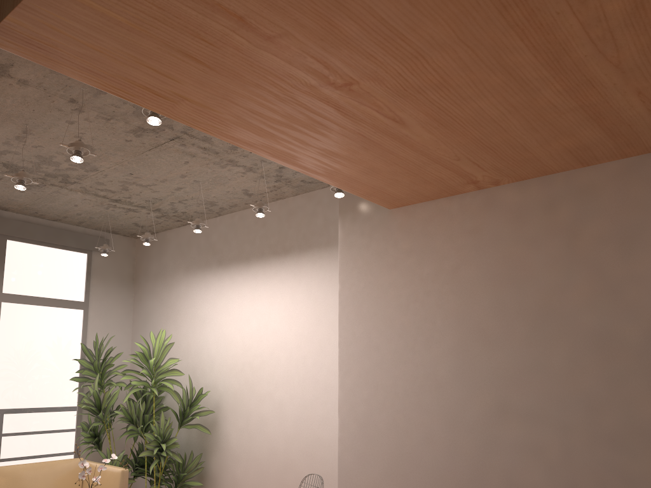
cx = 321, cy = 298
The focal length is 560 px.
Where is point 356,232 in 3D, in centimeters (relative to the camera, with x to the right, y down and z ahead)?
(26, -48, 410)

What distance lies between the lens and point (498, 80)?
7.23 feet

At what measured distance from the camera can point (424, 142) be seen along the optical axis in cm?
279

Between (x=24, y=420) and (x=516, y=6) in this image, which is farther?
(x=24, y=420)

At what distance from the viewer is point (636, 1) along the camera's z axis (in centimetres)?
174

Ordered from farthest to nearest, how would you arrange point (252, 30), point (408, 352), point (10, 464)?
point (10, 464), point (408, 352), point (252, 30)

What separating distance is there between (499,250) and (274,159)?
4.74ft

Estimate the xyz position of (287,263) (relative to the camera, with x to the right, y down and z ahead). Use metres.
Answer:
(-0.34, -0.35, 5.53)

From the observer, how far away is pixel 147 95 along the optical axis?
2351 millimetres

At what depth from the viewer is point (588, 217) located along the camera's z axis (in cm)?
306

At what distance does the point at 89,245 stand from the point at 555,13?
6163 mm

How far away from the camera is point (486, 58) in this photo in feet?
6.73

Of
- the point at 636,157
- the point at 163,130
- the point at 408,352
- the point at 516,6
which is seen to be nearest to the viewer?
the point at 516,6

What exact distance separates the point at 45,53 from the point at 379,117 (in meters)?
1.36

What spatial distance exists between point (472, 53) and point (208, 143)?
2.71m

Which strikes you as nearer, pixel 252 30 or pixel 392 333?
pixel 252 30

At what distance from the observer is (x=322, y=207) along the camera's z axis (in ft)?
17.4

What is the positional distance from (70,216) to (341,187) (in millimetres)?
4159

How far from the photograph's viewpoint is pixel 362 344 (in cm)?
395

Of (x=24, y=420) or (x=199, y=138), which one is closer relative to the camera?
(x=199, y=138)

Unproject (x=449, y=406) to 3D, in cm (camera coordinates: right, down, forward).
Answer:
(79, 67, 347)

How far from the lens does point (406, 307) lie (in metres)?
3.75

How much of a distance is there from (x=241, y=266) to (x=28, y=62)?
120 inches
